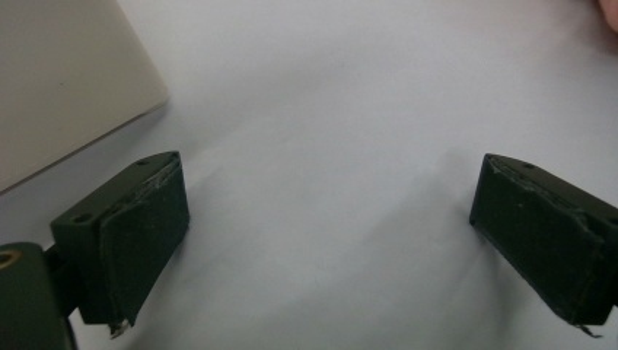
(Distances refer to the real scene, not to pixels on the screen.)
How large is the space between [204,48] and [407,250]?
10.6 cm

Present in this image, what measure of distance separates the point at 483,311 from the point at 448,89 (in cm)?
7.9

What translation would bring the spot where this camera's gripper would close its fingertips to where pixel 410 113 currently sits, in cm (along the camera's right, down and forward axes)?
(2.8, -3.0, 0.2)

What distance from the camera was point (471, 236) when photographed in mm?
92

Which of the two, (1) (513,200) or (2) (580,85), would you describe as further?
(2) (580,85)

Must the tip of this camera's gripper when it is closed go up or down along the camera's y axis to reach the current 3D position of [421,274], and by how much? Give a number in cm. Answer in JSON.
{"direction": "down", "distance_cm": 2.2}

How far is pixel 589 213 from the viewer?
60 mm

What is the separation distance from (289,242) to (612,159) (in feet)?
0.361

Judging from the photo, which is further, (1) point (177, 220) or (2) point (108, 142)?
(2) point (108, 142)

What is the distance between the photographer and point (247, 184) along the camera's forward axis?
0.103 metres

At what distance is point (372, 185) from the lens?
0.105m

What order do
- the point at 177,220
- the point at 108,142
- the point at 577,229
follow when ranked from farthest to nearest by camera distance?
the point at 108,142 → the point at 177,220 → the point at 577,229

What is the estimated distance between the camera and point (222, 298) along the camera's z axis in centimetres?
8.9

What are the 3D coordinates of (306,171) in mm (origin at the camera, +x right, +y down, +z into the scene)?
(-1, -1, 106)

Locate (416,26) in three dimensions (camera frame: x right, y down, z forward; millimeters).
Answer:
(45, -63, 134)

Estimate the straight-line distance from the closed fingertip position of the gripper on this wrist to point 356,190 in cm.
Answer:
1.2

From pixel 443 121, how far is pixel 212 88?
8.4cm

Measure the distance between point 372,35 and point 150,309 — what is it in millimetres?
125

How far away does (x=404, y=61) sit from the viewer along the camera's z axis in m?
0.126

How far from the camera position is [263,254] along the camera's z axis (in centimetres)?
9.5

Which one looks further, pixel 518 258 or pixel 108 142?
pixel 108 142

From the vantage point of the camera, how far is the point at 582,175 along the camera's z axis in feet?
0.333

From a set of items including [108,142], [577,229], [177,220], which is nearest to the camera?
[577,229]

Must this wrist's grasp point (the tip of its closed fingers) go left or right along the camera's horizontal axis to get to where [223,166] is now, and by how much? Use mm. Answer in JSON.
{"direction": "left", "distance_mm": 38}

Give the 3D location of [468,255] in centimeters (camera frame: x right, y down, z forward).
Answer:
(4.5, 2.3, 9.0)

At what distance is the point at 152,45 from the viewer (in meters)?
0.122

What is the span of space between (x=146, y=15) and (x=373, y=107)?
10.2cm
